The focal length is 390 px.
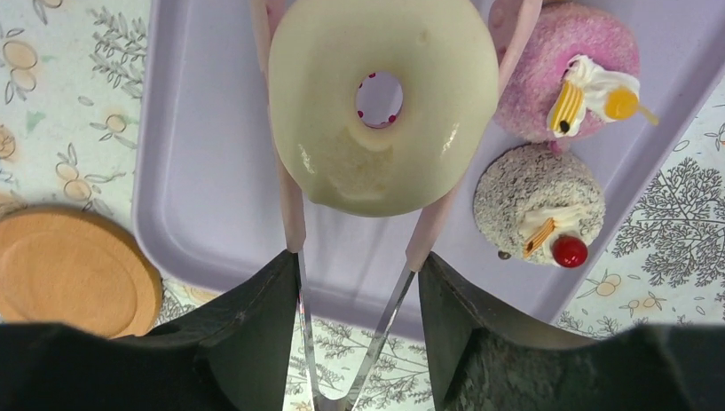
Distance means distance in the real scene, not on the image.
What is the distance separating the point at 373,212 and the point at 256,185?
0.090 metres

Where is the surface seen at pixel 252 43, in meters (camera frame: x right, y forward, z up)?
(-0.045, 0.158, 0.067)

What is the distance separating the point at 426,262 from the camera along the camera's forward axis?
0.128m

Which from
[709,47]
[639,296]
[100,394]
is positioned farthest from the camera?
[639,296]

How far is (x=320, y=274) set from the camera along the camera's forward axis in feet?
0.670

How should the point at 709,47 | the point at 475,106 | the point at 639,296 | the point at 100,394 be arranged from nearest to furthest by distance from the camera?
1. the point at 100,394
2. the point at 475,106
3. the point at 709,47
4. the point at 639,296

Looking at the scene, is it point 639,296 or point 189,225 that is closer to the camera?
point 189,225

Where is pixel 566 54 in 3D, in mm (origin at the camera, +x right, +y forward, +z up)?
(72, 136, 53)

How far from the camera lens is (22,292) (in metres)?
0.199

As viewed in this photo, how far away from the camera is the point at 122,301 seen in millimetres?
204

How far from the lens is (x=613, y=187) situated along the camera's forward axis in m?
0.185

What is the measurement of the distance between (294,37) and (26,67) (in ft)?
0.468

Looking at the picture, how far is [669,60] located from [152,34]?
0.699ft

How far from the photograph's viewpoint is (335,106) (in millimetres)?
102

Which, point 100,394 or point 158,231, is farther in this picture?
point 158,231

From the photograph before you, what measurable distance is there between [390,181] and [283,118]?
34 millimetres

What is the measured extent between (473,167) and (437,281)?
9.1 cm

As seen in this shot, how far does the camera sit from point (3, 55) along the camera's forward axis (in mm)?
160

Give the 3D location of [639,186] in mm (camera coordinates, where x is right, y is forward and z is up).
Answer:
(128, 176, 9)

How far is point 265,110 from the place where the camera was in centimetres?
16.9

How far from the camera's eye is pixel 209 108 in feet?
0.552

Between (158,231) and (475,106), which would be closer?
(475,106)

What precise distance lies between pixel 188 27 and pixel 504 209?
15.1 centimetres
